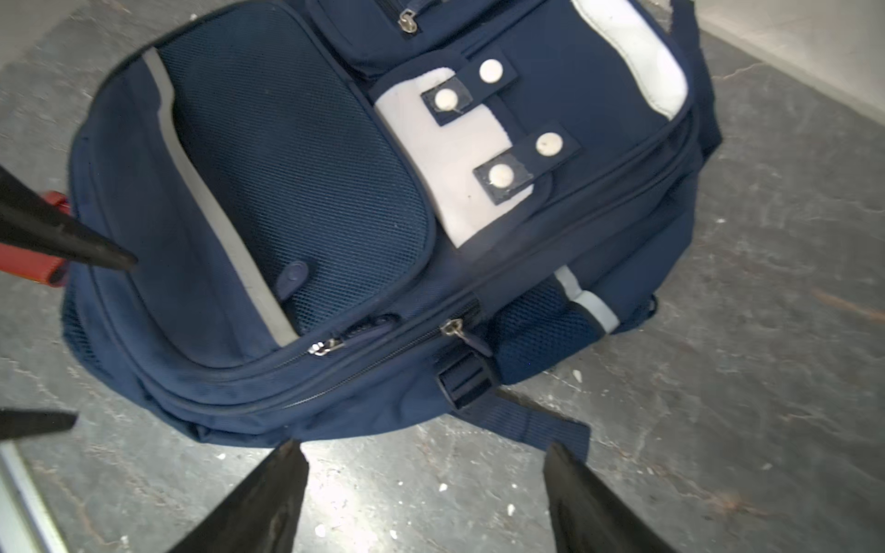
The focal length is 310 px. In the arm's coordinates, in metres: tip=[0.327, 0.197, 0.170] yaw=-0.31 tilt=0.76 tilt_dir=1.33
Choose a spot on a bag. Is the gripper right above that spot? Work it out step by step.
Bag: at (394, 192)
Spot straight below the gripper: (434, 411)
Error right in the image ≈ -0.018 m
Error up in the image ≈ 0.114 m
Image right, in the arm's axes = (cos(yaw), sin(yaw)) = (cos(-0.31), sin(-0.31)) = (0.952, -0.305)
Image up, in the arm's axes = (-sin(yaw), cos(yaw)) = (0.305, 0.952)
Move = error right × image right + error up × image up = -0.018 × (0.952, -0.305) + 0.114 × (0.305, 0.952) = (0.018, 0.114) m
Target = tip + move = (0.327, 0.197) + (0.018, 0.114) = (0.345, 0.311) m
Length of the move = √(0.018² + 0.114²) = 0.115 m
Lined up (within 0.02 m)? 0.115 ≥ 0.02, so no
